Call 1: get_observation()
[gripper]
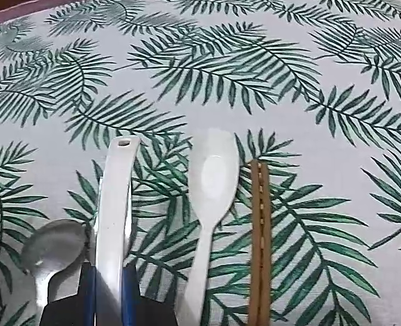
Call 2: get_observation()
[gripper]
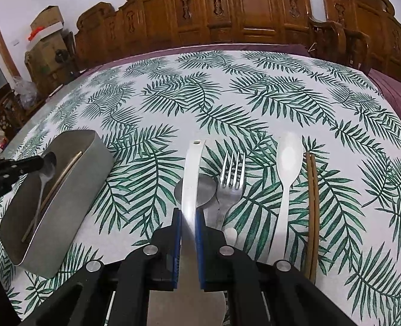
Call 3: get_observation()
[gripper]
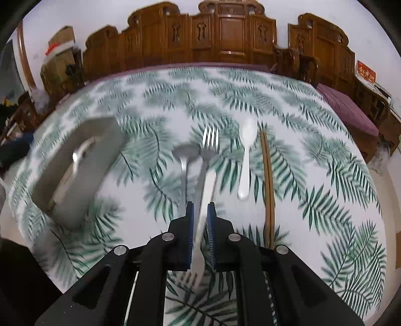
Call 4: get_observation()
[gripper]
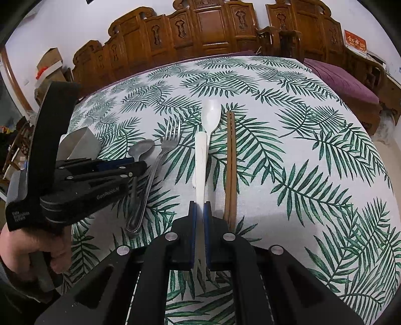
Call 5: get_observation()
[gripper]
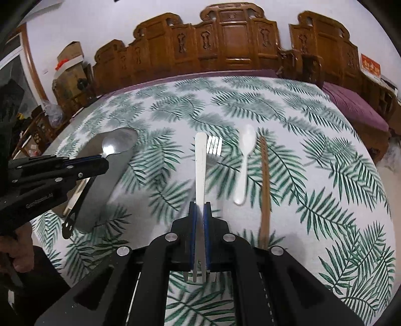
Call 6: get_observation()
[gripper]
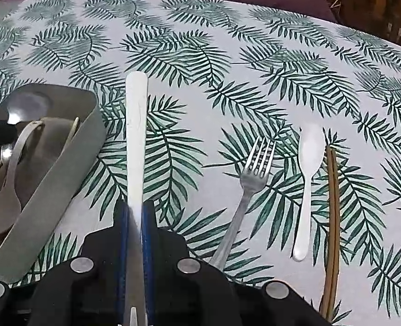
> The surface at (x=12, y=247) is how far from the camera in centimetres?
17.6 centimetres
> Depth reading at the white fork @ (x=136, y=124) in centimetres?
14.5 centimetres
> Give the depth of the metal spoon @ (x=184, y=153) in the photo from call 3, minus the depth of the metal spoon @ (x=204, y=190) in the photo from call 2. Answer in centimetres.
5.1 centimetres
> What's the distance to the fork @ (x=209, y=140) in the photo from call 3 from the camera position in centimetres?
25.8 centimetres
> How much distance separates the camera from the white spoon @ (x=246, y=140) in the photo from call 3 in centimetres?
24.4 centimetres
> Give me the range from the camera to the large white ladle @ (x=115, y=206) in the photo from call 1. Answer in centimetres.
13.0 centimetres
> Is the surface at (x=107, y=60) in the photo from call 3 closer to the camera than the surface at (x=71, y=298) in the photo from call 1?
nope
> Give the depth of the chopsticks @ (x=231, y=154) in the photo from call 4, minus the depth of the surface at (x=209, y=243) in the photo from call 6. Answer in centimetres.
-5.3 centimetres
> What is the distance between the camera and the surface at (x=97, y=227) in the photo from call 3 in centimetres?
17.0 centimetres
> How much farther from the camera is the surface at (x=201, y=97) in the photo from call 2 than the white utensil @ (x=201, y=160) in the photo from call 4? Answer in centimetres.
17.6 centimetres
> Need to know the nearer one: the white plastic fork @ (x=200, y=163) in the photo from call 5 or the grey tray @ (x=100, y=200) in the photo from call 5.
the white plastic fork
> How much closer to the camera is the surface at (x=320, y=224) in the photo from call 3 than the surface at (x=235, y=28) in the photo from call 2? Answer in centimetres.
77.6 centimetres
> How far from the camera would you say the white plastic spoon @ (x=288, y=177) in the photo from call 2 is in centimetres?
18.1 centimetres
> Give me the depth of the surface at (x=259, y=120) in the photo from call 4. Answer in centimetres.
22.1 centimetres
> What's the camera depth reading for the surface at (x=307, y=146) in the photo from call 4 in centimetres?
17.2 centimetres
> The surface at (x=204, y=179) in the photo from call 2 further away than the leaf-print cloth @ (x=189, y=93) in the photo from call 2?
nope
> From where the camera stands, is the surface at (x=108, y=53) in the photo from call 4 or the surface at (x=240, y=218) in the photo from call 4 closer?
the surface at (x=240, y=218) in the photo from call 4
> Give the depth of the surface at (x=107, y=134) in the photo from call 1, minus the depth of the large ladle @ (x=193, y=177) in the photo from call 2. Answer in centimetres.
13.4 centimetres
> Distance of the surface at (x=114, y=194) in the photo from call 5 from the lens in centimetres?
24.4 centimetres
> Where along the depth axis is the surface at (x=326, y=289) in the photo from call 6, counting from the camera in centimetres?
21.4 centimetres
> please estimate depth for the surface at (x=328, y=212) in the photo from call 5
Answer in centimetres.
15.2 centimetres
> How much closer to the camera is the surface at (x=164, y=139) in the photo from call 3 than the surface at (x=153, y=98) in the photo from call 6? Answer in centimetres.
8.6 centimetres
